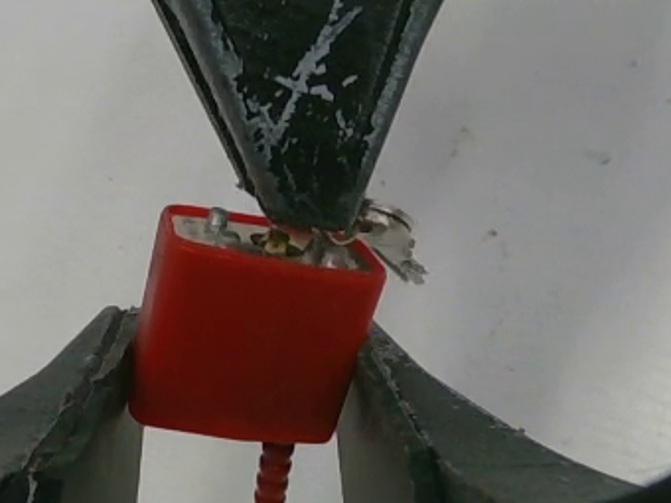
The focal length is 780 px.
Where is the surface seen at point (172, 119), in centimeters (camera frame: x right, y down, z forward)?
(-7.8, -6.3, 36.1)

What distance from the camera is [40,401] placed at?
0.304 ft

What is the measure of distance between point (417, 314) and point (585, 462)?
7.1 centimetres

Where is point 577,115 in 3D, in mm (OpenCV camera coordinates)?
(83, -47, 277)

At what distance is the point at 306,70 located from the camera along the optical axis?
10.0 centimetres

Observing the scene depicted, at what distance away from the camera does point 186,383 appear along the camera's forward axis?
11.2 cm

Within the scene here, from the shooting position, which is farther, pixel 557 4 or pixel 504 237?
pixel 557 4

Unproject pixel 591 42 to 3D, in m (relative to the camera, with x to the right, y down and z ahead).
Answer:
(0.090, -0.074, 0.284)

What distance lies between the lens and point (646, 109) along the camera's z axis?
268 mm

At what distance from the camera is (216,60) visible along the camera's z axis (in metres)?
0.097

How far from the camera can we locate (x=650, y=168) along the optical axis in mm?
260

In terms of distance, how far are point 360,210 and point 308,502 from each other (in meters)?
0.183

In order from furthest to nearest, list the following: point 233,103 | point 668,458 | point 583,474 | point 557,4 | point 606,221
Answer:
point 557,4, point 606,221, point 668,458, point 233,103, point 583,474

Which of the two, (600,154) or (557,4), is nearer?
(600,154)

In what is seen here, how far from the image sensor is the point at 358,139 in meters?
0.106

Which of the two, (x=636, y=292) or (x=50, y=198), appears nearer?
(x=636, y=292)

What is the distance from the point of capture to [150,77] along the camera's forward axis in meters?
0.377

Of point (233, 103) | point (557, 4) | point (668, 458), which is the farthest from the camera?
point (557, 4)

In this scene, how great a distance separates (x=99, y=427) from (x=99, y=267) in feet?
0.893

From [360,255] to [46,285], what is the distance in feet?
0.933

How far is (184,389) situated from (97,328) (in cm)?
2.5

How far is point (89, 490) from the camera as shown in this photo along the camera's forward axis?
0.085 metres
